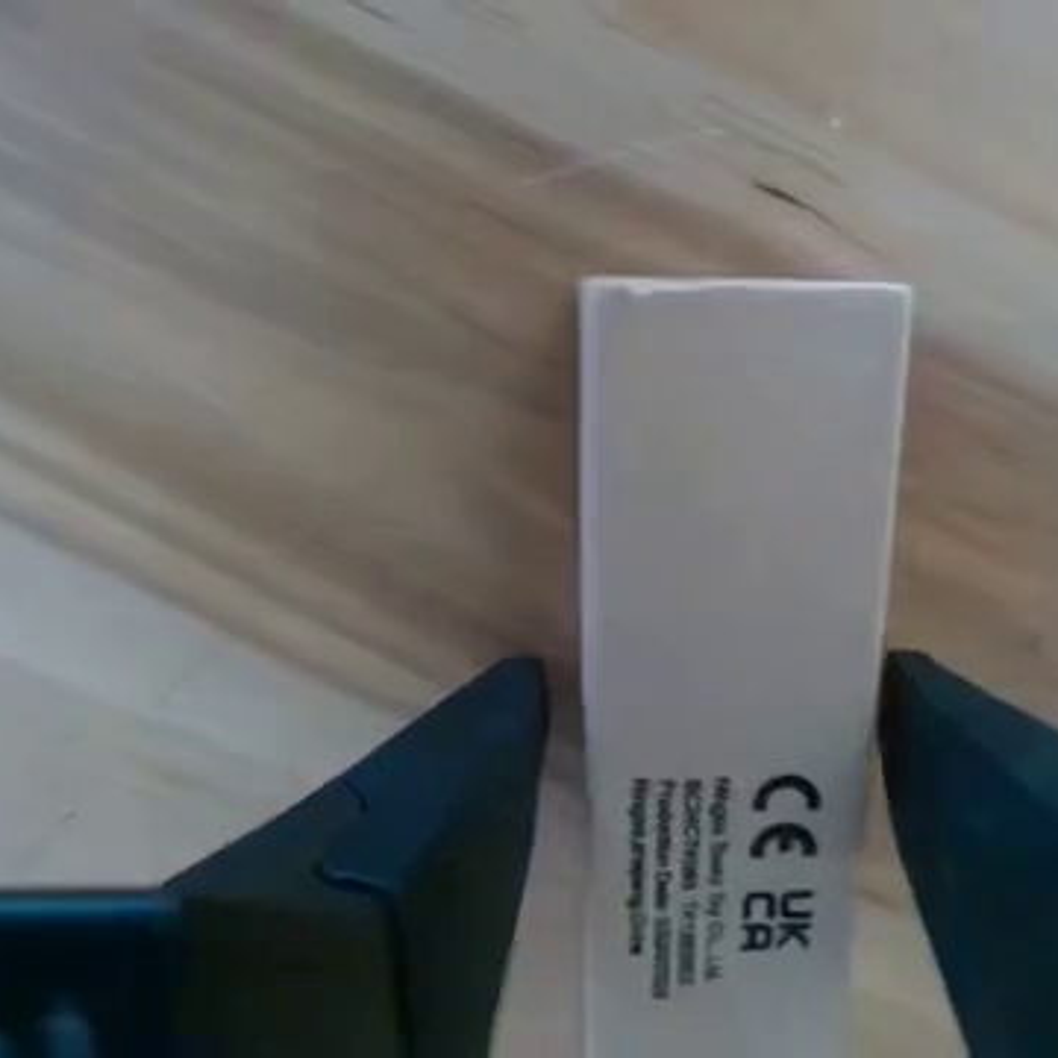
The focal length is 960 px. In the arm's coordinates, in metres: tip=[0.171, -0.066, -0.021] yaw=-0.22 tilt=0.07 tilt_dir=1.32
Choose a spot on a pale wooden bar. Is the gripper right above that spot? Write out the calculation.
Pale wooden bar: pixel (745, 504)
Going straight down, the gripper lands at: (714, 694)
Gap right in the picture ≈ 0.001 m
Gap up in the picture ≈ 0.026 m
Picture right, in the arm's axes = (cos(yaw), sin(yaw)) = (cos(-0.22), sin(-0.22)) = (0.976, -0.218)
Picture up, in the arm's axes = (-sin(yaw), cos(yaw)) = (0.218, 0.976)
Move = gap right × picture right + gap up × picture up = 0.001 × (0.976, -0.218) + 0.026 × (0.218, 0.976) = (0.007, 0.025) m
Goal = tip + move = (0.171, -0.066) + (0.007, 0.025) = (0.178, -0.041) m
Length of the move = √(0.007² + 0.025²) = 0.026 m
Lined up (within 0.02 m)? 0.026 ≥ 0.02, so no
